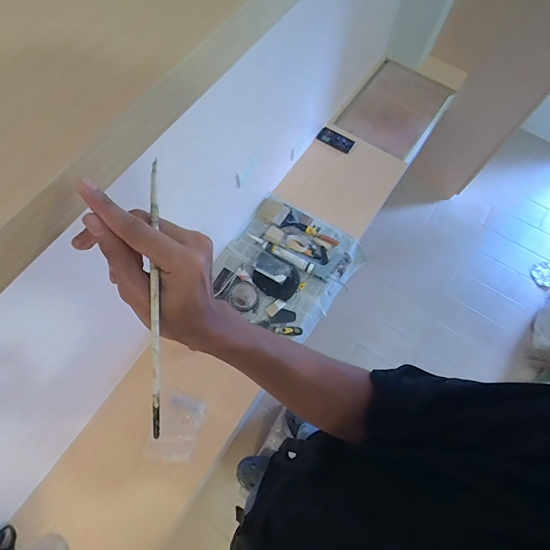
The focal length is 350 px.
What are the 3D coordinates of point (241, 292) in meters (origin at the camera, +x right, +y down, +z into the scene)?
(-0.112, 0.057, 1.169)

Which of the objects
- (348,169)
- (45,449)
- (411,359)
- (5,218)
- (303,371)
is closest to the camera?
(5,218)

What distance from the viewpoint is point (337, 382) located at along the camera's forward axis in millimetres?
367

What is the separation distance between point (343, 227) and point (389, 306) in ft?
1.806

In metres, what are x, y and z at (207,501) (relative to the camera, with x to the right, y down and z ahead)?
(-0.325, 1.094, 1.706)

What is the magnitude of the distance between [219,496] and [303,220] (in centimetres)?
138.3

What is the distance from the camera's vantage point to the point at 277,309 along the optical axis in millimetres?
1286

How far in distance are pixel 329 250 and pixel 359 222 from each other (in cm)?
58.5

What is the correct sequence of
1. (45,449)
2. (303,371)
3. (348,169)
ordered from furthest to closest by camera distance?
(348,169) → (45,449) → (303,371)

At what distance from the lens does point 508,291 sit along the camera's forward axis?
212.1 centimetres

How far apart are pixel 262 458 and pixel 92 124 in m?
1.324

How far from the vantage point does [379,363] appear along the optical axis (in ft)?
6.633

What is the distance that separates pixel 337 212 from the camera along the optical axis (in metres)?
1.849

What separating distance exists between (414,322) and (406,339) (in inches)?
4.45

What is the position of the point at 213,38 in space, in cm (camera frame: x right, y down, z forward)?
(-4.7, -18.1, 27.0)

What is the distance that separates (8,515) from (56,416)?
274 millimetres

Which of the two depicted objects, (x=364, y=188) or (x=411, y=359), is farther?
(x=411, y=359)

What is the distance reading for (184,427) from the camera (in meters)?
1.123

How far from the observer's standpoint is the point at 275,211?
55.11 inches

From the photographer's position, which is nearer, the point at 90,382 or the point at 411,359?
the point at 90,382

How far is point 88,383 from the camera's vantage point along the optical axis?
3.898 feet

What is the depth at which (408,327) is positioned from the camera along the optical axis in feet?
6.685

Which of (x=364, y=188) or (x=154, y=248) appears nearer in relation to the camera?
(x=154, y=248)
